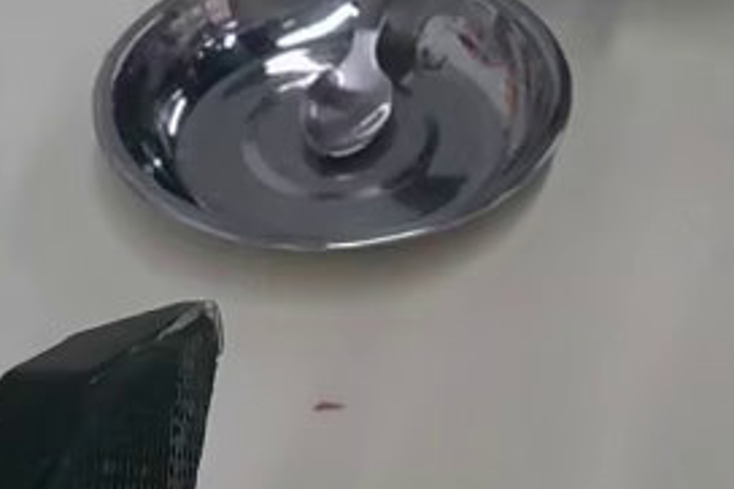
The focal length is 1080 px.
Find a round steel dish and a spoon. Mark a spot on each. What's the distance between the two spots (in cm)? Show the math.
Round steel dish: pixel (203, 85), depth ≈ 33.7 cm
Spoon: pixel (346, 112), depth ≈ 33.2 cm
Gap in the image plane ≈ 4.7 cm
Depth gap = 33.7 - 33.2 = 0.5 cm
Straight-line distance = √(gap in the image plane² + depth gap²) = √(4.7² + 0.5²) = 4.7 cm
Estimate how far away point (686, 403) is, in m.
0.266
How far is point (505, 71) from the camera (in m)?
0.332
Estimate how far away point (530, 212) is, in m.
0.312
